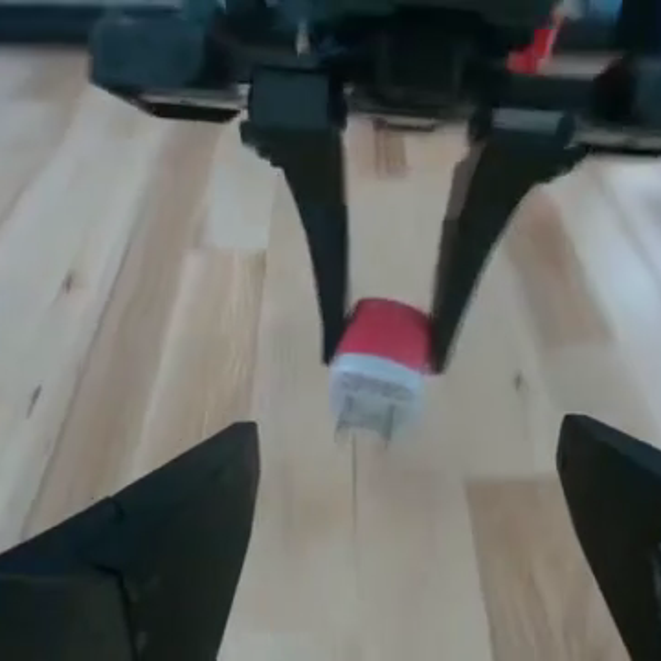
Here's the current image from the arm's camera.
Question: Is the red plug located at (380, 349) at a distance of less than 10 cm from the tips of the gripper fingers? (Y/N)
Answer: Y

